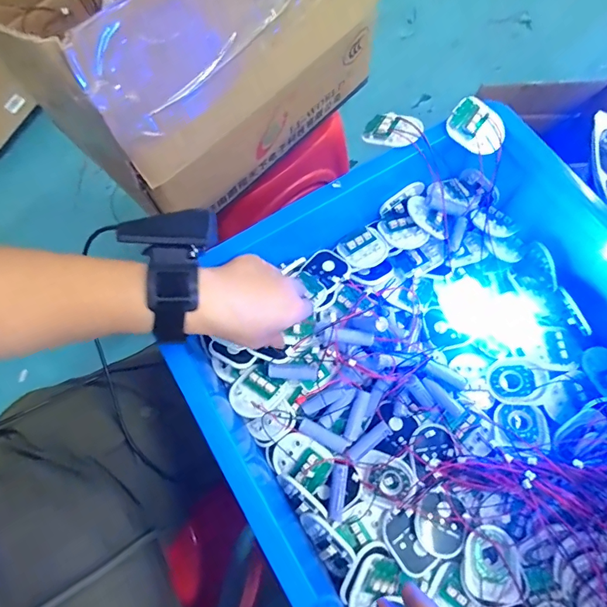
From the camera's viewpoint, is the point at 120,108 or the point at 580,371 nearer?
the point at 120,108

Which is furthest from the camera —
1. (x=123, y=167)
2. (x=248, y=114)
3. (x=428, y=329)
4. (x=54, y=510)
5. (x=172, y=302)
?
(x=428, y=329)

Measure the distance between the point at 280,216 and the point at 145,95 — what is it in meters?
0.145

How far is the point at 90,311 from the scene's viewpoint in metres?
0.295

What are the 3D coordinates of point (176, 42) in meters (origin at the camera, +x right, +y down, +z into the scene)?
(-0.097, -0.199, 0.316)

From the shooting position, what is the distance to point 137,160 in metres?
0.359

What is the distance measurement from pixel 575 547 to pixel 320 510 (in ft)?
0.739

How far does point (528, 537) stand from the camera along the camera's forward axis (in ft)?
1.236

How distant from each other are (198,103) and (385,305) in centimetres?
26.8

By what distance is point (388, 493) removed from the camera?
402mm

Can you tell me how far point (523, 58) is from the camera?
118.2 cm

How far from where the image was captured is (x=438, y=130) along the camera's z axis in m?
0.416

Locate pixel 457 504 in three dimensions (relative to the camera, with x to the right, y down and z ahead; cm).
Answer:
(14.6, 19.1, 39.3)

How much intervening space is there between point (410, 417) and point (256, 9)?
0.401 m

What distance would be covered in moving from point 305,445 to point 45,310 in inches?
10.31

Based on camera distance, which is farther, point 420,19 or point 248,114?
point 420,19

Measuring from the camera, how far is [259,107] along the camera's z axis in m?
0.415

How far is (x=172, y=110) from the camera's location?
0.345 metres

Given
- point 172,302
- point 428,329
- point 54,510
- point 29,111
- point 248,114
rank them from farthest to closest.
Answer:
point 29,111 → point 428,329 → point 248,114 → point 54,510 → point 172,302

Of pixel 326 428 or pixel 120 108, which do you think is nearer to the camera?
pixel 120 108

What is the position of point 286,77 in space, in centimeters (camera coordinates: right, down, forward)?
(-1.7, -22.4, 41.0)

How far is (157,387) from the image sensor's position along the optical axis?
1.414 ft

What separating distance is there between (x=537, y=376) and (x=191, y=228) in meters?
0.365
